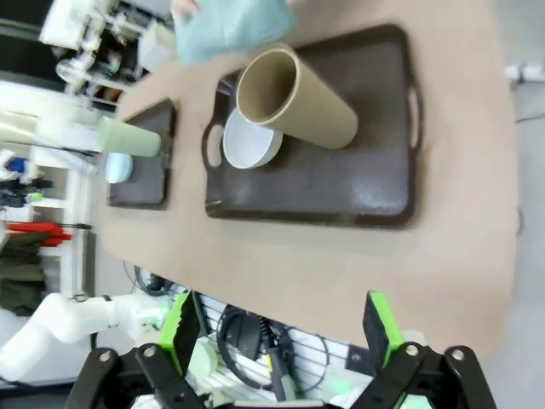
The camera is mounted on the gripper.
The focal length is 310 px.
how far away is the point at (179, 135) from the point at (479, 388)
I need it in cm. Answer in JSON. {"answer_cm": 74.3}
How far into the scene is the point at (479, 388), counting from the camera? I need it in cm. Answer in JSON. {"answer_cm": 6.9}
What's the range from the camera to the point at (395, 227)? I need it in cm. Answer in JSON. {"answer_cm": 36.5}
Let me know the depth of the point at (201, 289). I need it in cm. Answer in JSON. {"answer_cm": 61.4}
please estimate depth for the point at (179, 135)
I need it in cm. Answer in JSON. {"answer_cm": 70.7}
